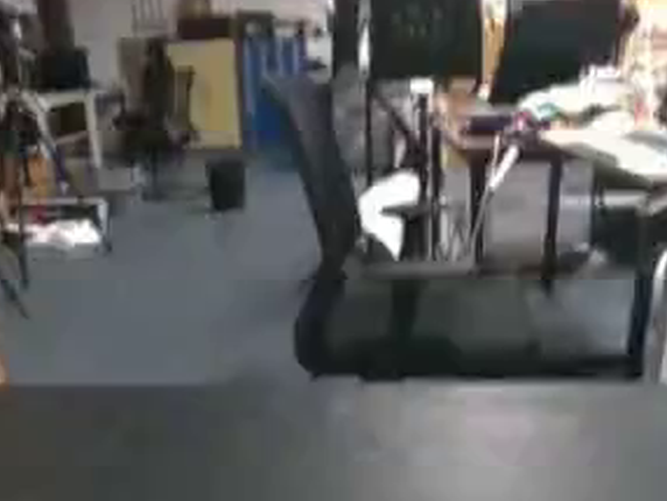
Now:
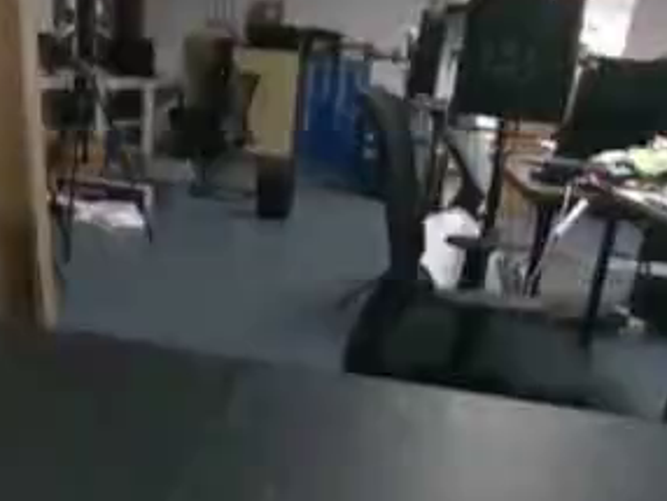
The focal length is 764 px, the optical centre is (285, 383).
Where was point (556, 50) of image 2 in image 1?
[460, 6]
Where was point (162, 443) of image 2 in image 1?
[35, 492]
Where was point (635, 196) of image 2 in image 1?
[558, 139]
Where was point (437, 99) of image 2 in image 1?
[360, 69]
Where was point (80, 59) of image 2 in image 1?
[8, 84]
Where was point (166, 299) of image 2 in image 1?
[130, 310]
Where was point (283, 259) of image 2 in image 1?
[242, 251]
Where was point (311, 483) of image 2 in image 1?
out of view
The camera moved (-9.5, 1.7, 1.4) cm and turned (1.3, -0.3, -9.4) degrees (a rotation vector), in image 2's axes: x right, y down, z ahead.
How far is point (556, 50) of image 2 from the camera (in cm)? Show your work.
Match in image 1: (460, 6)
Lens distortion: small
Corrected for the turn = (460, 6) rotated by (-1.3, 0.3, 9.4) degrees = (520, 60)
Shift in x = 520 - 556 = -36 px
Pixels from centre = 520 - 285 = 235 px
Depth = (focal length · move right - pixels from centre · move ahead) / shift = (764 · (-9.5) - 235 · 1.4) / (-36) = (-7258 - 329) / (-36) = -7587 / (-36) = 210.8 cm
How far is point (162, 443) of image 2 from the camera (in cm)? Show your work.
Match in image 1: (35, 492)
Lens distortion: small
Corrected for the turn = (35, 492) rotated by (-1.3, 0.3, 9.4) degrees = (23, 467)
Shift in x = 23 - 162 = -139 px
Pixels from centre = 23 - 285 = -262 px
Depth = (focal length · move right - pixels from centre · move ahead) / shift = (764 · (-9.5) - (-262) · 1.4) / (-139) = (-7258 - (-366.8)) / (-139) = -6891.2 / (-139) = 49.6 cm
